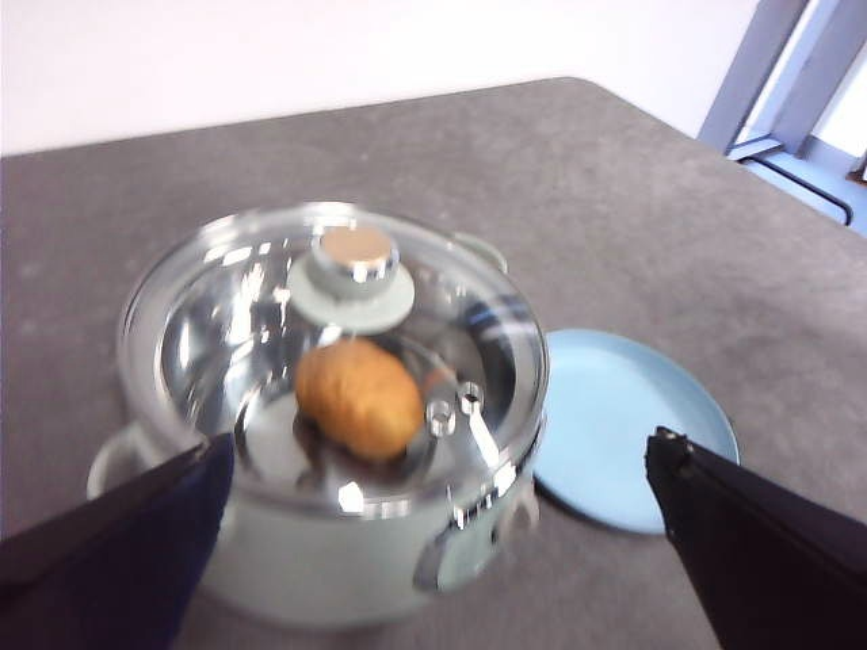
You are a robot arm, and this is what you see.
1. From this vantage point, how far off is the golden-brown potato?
0.371 m
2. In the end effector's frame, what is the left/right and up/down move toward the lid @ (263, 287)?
left 0.121 m, down 0.049 m
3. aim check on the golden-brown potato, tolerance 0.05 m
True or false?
false
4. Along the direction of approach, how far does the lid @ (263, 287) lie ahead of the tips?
0.283 m
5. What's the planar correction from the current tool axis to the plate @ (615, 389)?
right 0.154 m, down 0.175 m
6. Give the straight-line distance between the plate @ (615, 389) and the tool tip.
0.448 m
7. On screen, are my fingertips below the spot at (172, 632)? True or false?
false
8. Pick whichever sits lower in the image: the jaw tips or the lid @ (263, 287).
the jaw tips
